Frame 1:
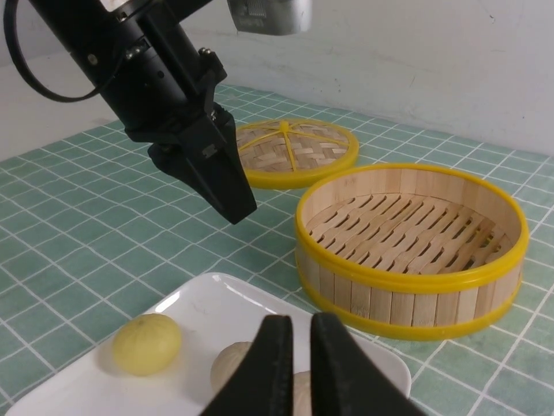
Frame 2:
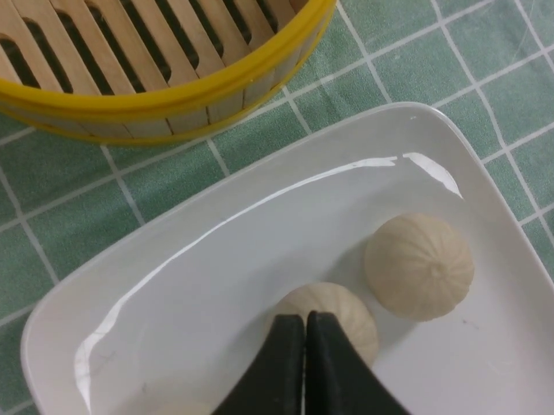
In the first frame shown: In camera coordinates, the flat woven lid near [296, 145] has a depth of 76.8 centimetres.
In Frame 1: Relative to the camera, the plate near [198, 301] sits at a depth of 50.9 centimetres.
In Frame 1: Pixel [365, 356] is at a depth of 9.5 centimetres.
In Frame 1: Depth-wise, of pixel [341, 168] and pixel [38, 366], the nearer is pixel [38, 366].
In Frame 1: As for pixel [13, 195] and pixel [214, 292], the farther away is pixel [13, 195].
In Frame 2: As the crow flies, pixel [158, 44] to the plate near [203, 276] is 10.8 centimetres.
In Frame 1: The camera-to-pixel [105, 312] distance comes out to 52.8 centimetres.
